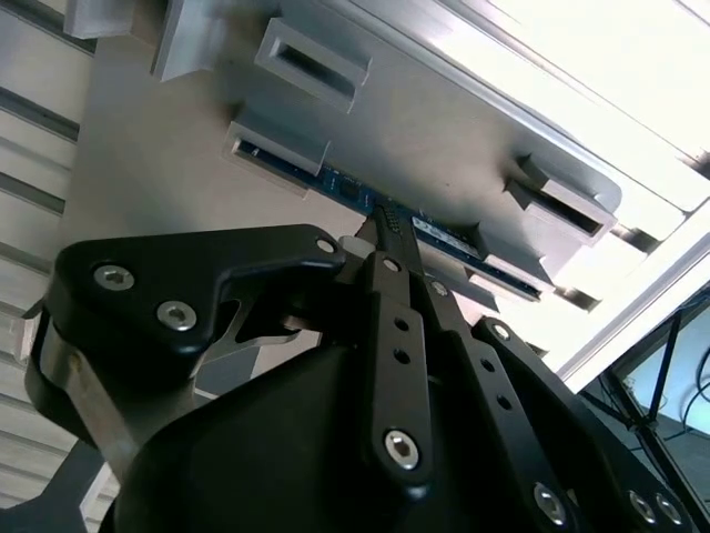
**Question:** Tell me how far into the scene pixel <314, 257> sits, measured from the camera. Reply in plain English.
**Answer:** Relative to the camera, pixel <314, 257> sits at a depth of 0.112 m.

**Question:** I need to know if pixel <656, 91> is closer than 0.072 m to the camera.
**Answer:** nope

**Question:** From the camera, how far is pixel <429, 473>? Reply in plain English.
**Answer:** In camera coordinates, pixel <429, 473> has a depth of 0.064 m.

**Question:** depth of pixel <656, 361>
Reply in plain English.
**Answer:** By my estimate, pixel <656, 361> is 1.133 m from the camera.

